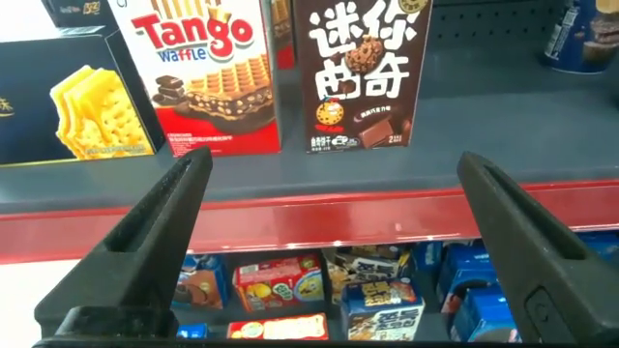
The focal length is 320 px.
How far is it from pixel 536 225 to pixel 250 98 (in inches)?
8.26

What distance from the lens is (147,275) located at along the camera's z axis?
0.08m

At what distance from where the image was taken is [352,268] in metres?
0.54

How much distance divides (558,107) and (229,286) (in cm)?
59.1

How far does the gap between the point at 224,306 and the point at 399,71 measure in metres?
0.56

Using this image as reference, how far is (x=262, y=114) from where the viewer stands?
10.25 inches

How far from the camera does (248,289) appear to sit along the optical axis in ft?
1.94

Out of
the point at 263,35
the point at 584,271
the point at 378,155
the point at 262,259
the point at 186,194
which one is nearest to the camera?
the point at 584,271

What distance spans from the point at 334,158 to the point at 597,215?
213 millimetres

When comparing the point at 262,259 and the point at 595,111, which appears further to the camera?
the point at 262,259

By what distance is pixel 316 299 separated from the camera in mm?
631

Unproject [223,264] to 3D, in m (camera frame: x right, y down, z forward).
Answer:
(-0.164, 0.166, 0.608)

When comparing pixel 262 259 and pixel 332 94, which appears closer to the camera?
pixel 332 94

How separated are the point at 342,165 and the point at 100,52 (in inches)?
8.08

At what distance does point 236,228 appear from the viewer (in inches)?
9.83

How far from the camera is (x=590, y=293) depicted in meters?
0.07

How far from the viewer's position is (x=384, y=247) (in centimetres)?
52.7

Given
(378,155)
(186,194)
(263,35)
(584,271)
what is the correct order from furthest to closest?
(378,155) > (263,35) > (186,194) > (584,271)

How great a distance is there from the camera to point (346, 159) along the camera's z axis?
0.906 feet

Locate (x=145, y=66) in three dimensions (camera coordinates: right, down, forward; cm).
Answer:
(-12.3, -8.4, 23.7)

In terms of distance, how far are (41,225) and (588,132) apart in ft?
1.57

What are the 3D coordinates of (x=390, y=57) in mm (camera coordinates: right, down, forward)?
(59, -88, 232)

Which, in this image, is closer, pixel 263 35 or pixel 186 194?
pixel 186 194
